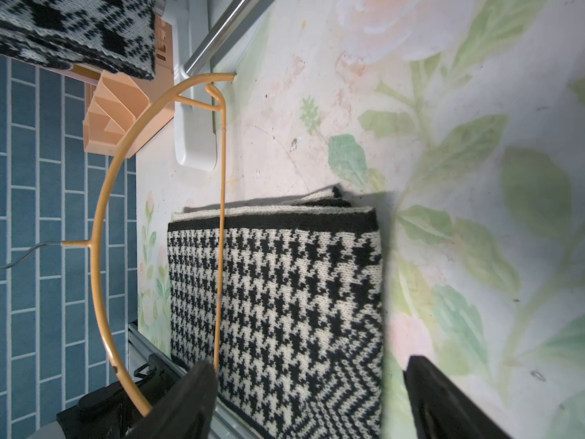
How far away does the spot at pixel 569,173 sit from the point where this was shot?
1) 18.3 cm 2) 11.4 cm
2
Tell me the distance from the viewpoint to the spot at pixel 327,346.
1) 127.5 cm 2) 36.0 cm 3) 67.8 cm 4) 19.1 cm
4
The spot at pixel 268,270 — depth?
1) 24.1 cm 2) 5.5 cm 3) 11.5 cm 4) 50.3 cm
1
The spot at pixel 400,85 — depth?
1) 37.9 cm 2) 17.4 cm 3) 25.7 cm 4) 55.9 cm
2
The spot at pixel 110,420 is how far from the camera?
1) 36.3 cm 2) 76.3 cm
1
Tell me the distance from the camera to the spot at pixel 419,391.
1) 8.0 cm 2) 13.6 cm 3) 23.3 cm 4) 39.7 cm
1
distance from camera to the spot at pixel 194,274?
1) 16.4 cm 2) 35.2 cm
2
